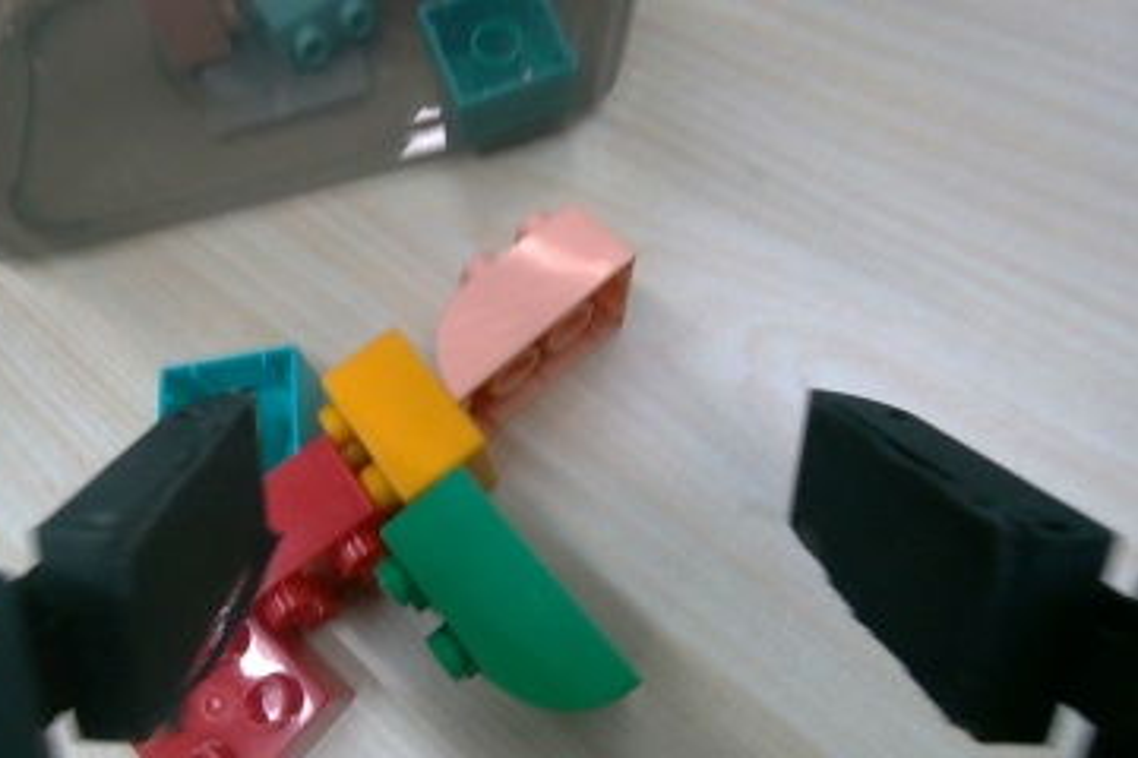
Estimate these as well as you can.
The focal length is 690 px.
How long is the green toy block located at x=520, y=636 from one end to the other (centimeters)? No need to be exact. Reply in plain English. The maximum extent of the green toy block located at x=520, y=636 is roughly 4 cm.
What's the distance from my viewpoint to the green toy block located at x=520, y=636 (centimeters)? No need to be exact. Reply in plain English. In this image, the depth of the green toy block located at x=520, y=636 is roughly 11 cm.
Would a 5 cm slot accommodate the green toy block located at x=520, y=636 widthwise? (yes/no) yes
